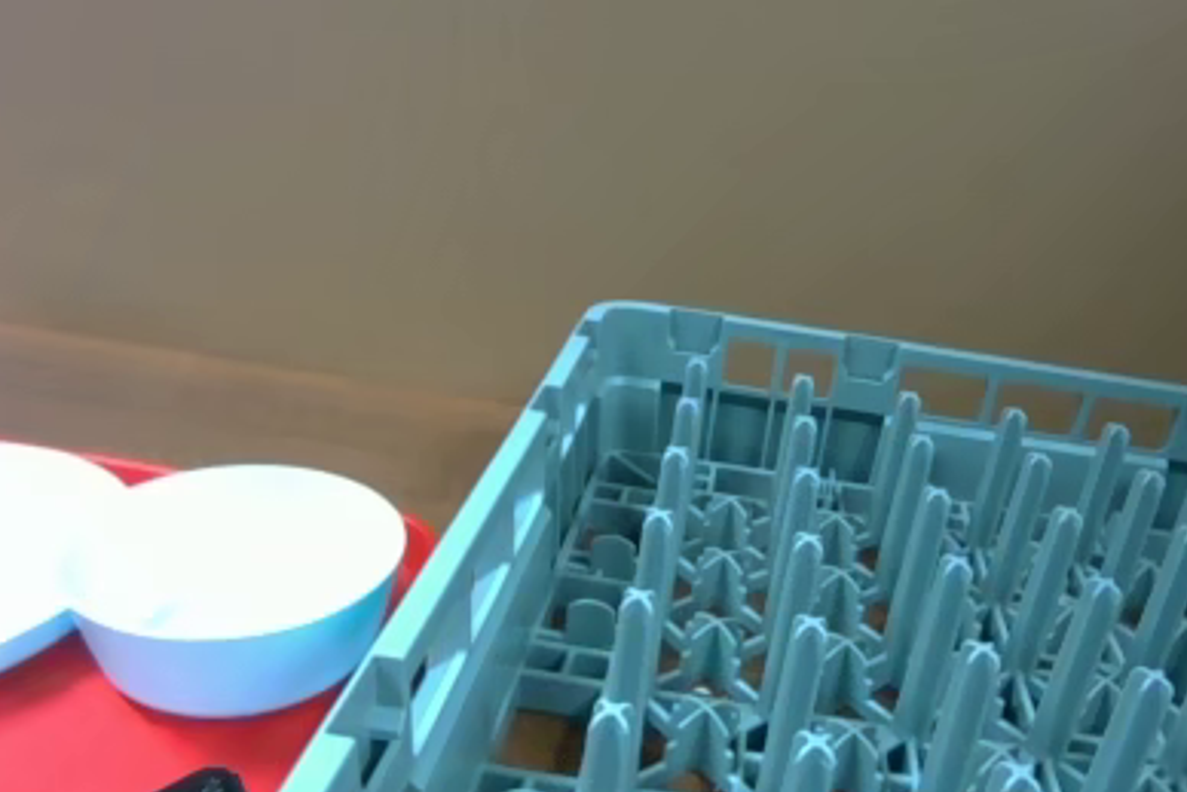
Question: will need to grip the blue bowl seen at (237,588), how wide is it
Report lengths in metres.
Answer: 0.103

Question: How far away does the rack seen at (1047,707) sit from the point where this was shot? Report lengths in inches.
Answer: 14.7

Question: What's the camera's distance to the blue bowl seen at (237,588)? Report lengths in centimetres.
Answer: 36.8

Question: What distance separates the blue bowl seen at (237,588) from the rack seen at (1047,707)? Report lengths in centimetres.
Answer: 30.7

